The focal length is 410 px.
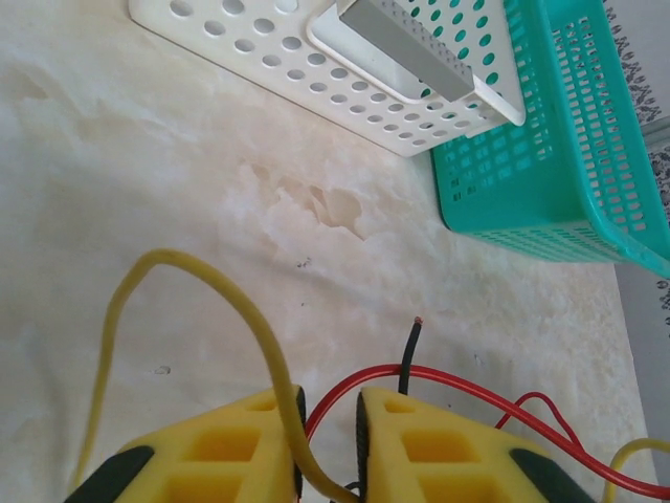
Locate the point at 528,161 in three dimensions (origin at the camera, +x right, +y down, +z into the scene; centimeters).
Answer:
(11.8, -5.5, 24.2)

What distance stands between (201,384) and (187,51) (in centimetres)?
14.8

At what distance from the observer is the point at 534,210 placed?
0.807 feet

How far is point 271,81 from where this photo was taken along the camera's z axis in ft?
0.680

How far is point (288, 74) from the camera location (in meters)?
0.202

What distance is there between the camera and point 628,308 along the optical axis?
2.203 feet

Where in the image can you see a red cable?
(450, 379)

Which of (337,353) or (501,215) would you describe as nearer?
(337,353)

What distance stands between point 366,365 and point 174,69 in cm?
17.2

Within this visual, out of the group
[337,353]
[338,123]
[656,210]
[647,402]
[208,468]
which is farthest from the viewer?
[647,402]

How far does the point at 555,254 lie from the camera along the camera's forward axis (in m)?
0.356

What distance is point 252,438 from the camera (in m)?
0.071

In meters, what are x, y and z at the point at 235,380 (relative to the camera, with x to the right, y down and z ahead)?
(-0.038, 0.051, 0.167)

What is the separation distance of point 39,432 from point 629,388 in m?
0.656

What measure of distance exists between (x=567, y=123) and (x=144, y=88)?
0.207m

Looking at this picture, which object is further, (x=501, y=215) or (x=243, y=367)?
(x=501, y=215)

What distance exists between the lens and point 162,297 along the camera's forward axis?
0.511 feet

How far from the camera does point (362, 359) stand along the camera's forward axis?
0.721 feet

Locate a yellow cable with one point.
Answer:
[209, 276]
